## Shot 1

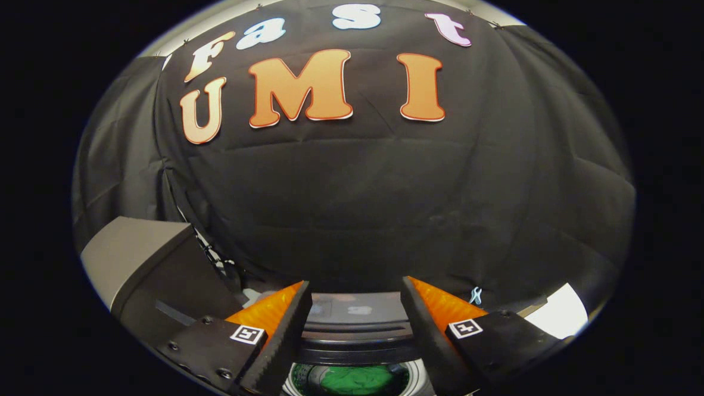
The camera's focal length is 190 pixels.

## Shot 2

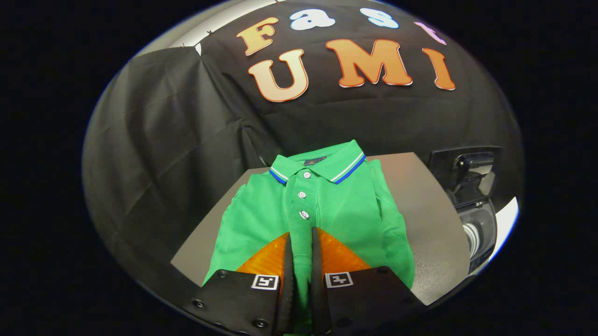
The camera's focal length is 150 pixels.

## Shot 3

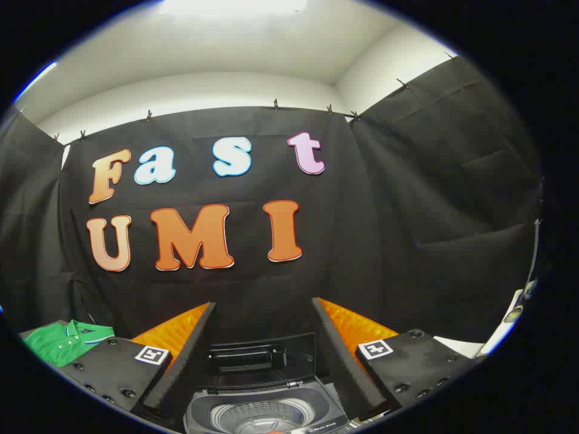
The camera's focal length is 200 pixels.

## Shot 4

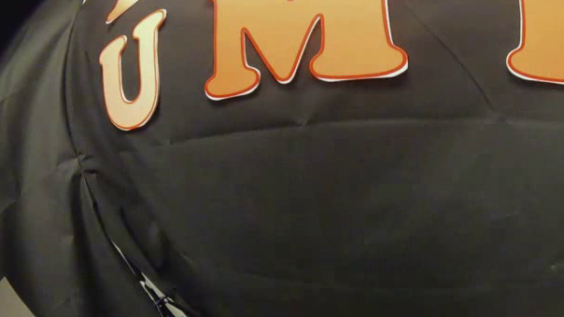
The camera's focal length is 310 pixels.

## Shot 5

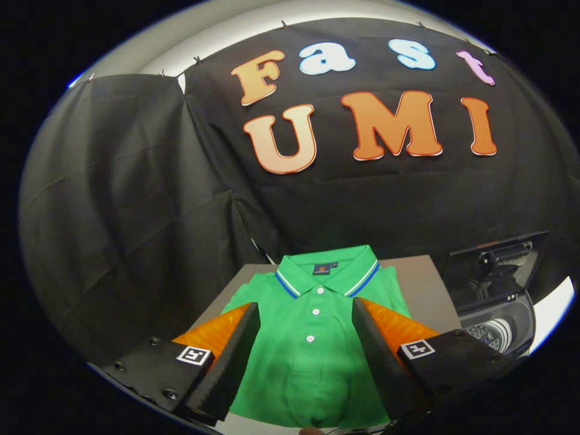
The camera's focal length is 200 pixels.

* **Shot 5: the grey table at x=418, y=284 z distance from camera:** 25.1 cm
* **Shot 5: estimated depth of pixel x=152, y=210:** 67.3 cm
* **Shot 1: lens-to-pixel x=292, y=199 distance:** 73.0 cm
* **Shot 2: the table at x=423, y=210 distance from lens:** 15.3 cm
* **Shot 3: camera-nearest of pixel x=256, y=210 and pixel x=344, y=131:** pixel x=256, y=210
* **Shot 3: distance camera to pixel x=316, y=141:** 112.1 cm
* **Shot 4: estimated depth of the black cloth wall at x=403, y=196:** 48.4 cm
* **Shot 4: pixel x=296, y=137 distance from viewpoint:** 54.2 cm
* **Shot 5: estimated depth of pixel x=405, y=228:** 78.3 cm
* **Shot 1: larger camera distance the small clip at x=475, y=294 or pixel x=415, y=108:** the small clip at x=475, y=294
